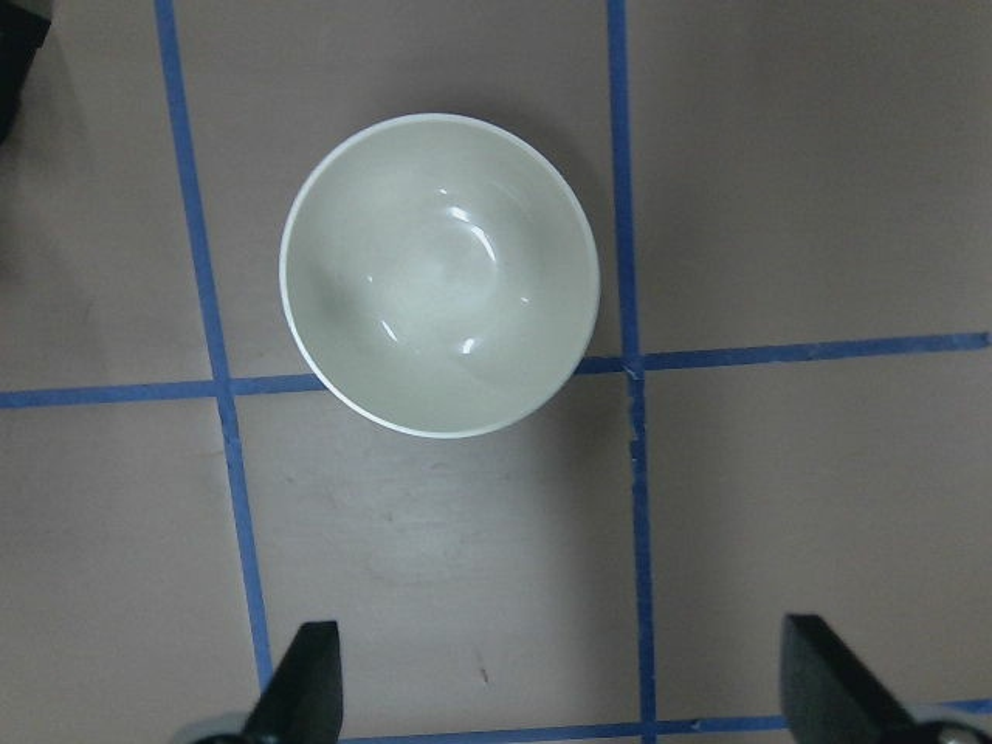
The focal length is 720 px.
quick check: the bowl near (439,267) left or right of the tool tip left
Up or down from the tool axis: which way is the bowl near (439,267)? up
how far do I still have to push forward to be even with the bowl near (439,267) about 25.6 centimetres
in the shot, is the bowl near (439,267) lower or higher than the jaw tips higher
